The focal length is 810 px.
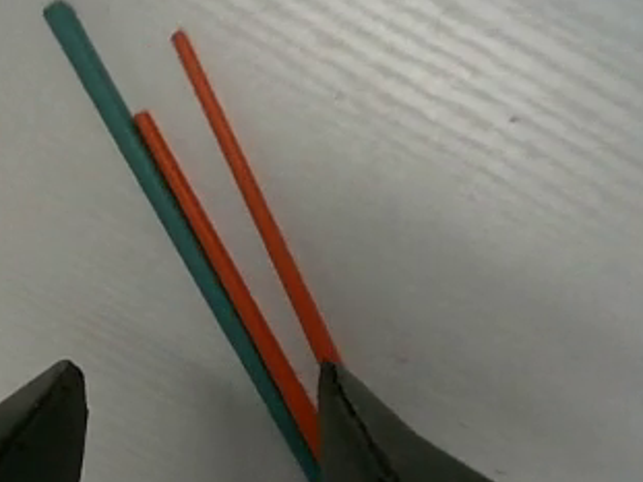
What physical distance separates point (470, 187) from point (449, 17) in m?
0.043

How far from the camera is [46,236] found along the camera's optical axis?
22.3 centimetres

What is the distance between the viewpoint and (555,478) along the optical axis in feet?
0.721

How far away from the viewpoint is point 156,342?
0.224 m

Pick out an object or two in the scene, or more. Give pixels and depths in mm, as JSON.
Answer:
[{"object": "green chopstick", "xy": [170, 228], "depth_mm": 219}]

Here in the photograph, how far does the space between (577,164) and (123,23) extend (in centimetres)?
12.3

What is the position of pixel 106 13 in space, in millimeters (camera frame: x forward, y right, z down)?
(215, -58, -61)

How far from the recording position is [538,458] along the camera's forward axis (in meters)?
0.219

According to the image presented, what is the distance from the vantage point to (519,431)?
0.219 metres

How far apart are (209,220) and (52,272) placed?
4.8 centimetres

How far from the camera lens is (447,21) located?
0.688ft

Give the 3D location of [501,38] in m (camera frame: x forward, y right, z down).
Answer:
(0.209, 0.044, -0.050)

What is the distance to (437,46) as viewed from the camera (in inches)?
8.29

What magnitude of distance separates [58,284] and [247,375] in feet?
0.195

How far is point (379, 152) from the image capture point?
214 mm
